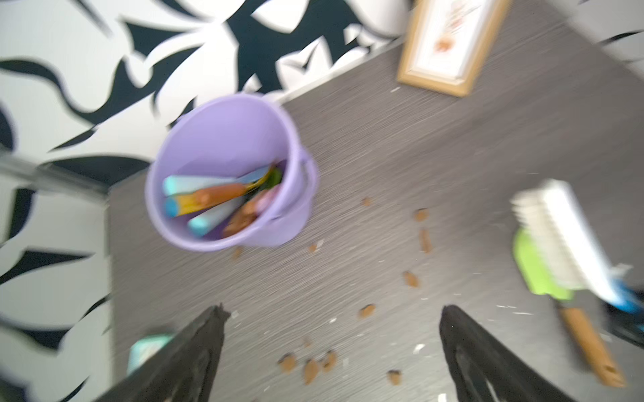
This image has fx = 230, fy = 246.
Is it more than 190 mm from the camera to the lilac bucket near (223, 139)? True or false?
true
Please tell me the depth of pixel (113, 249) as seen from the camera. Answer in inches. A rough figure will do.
That's 19 in.
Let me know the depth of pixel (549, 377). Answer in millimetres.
Approximately 299 mm.
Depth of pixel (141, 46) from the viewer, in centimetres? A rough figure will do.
Maybe 37 cm.
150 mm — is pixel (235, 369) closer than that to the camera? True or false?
false
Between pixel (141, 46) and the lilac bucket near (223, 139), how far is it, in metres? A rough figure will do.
Roughly 0.20 m in a straight line.
